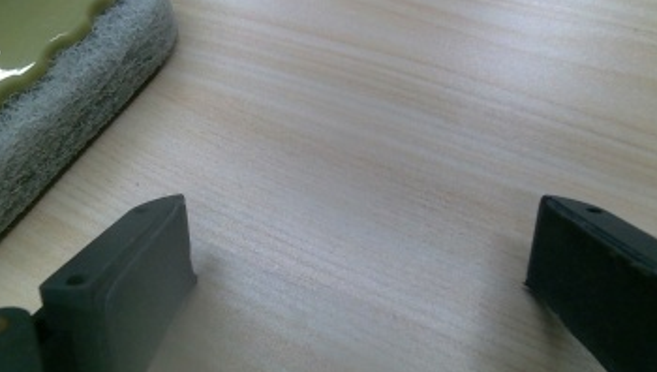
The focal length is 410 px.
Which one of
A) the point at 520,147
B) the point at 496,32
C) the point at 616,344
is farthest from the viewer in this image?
the point at 496,32

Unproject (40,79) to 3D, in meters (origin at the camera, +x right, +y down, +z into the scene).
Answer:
(-0.074, -0.027, 0.103)

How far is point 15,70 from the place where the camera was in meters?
0.100

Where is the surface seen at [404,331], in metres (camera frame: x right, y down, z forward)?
(0.018, 0.035, 0.097)

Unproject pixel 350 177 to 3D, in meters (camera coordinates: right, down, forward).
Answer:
(0.006, -0.002, 0.117)

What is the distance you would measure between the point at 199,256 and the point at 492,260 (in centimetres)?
7.6

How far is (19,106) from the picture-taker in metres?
0.100

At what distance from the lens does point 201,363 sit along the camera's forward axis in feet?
0.304

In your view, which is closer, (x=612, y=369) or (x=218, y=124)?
(x=612, y=369)

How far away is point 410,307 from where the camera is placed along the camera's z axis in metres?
0.100

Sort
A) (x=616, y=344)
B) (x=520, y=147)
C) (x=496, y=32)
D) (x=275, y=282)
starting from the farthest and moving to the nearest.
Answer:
(x=496, y=32)
(x=520, y=147)
(x=275, y=282)
(x=616, y=344)

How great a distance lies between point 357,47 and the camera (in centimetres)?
14.1

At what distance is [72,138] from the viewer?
4.43 inches

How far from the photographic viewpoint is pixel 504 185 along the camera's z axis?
0.116 metres

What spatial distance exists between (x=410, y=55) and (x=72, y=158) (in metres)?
0.111

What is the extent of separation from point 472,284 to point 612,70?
0.304ft

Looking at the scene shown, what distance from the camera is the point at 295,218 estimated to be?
0.110 meters

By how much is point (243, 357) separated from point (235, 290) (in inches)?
0.63

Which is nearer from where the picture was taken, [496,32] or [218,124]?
[218,124]

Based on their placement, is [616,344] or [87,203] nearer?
[616,344]

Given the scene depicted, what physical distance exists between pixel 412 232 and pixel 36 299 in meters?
0.097

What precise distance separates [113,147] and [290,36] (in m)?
0.069

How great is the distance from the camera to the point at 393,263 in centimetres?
10.5
